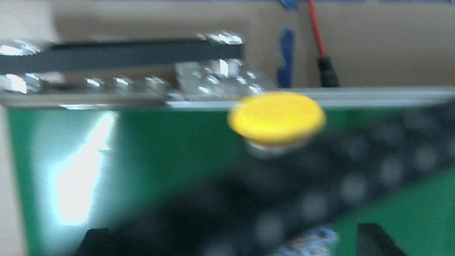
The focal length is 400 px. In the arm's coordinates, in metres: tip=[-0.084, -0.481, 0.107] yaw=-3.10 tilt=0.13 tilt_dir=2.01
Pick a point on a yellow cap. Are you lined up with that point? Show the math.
Yellow cap: at (278, 118)
Where the gripper would land: (228, 230)
Error right in the picture ≈ 0.028 m
Error up in the picture ≈ 0.036 m
Picture right, in the arm's axes = (cos(yaw), sin(yaw)) = (cos(-3.10), sin(-3.10)) = (-0.999, -0.042)
Picture up, in the arm's axes = (-sin(yaw), cos(yaw)) = (0.042, -0.999)
Move = error right · picture right + error up · picture up = 0.028 · (-0.999, -0.042) + 0.036 · (0.042, -0.999) = (-0.026, -0.037) m
Target = tip + move = (-0.084, -0.481) + (-0.026, -0.037) = (-0.110, -0.518) m
Distance to move = √((-0.026)² + (-0.037)²) = 0.045 m
Lined up (within 0.02 m)? 0.045 ≥ 0.02, so no
